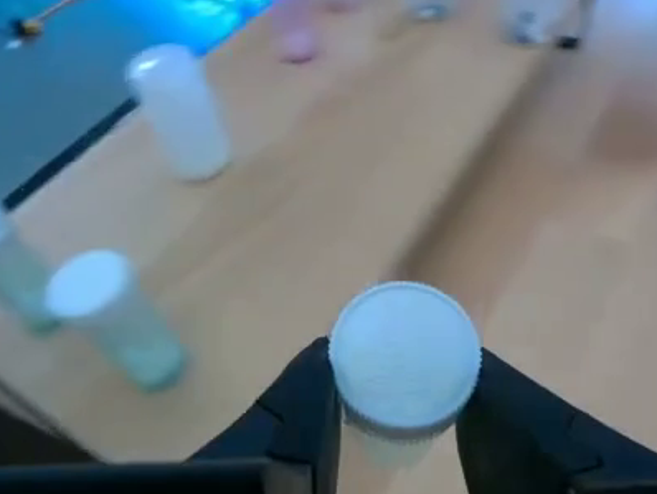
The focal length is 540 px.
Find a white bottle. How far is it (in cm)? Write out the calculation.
Position in the image: (165, 75)
Endpoints: (152, 49), (214, 174)
Span in pixels = √((214 - 152)² + (174 - 49)²) = 140 px
True span ≈ 6.6 cm
Depth = focal length × true span / span in pixels = 540 × 6.6 / 140 = 25.5 cm
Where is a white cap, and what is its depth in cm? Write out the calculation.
Position in the image: (405, 341)
Endpoints: (405, 283), (405, 440)
Span in pixels = 440 - 283 = 157 px
True span ≈ 2.8 cm
Depth = focal length × true span / span in pixels = 540 × 2.8 / 157 = 9.6 cm
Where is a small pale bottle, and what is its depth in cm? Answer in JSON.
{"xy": [96, 299], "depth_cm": 17.0}
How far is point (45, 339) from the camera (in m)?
0.23
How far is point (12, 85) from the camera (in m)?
2.02
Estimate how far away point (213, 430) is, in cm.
20.4
